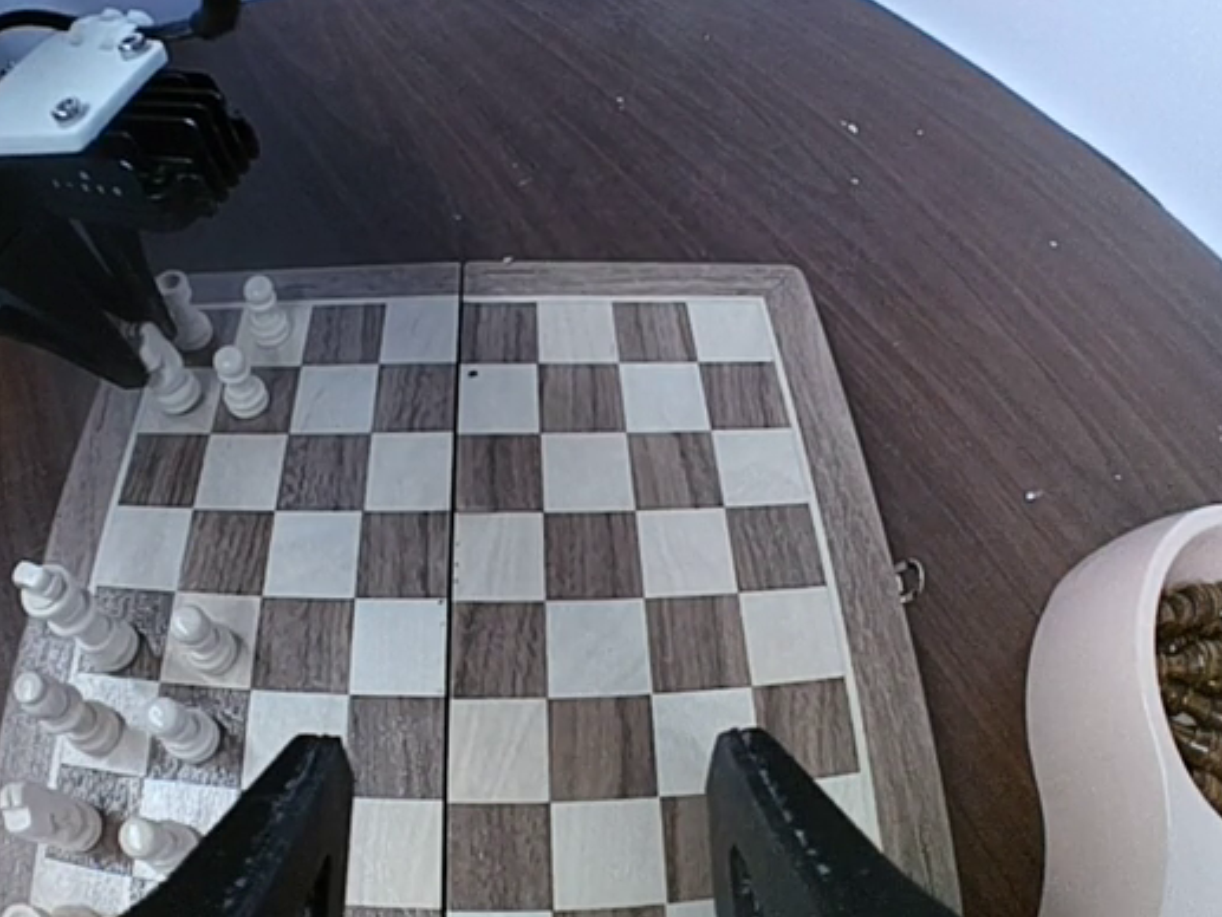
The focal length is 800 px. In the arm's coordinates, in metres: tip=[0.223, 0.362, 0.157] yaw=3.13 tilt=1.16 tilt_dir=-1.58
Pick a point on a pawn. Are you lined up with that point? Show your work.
Pawn: pixel (187, 731)
Where the gripper would land if lowered vertically: (536, 866)
Error right in the picture ≈ -0.094 m
Error up in the picture ≈ 0.030 m
Picture right, in the arm's axes = (cos(yaw), sin(yaw)) = (cos(3.13), sin(3.13)) = (-1.000, 0.012)
Picture up, in the arm's axes = (-sin(yaw), cos(yaw)) = (-0.012, -1.000)
Move = error right × picture right + error up × picture up = -0.094 × (-1.000, 0.012) + 0.030 × (-0.012, -1.000) = (0.094, -0.031) m
Target = tip + move = (0.223, 0.362) + (0.094, -0.031) = (0.317, 0.331) m
Distance to move = √(0.094² + (-0.031)²) = 0.099 m
Lined up (within 0.02 m)? 0.099 ≥ 0.02, so no
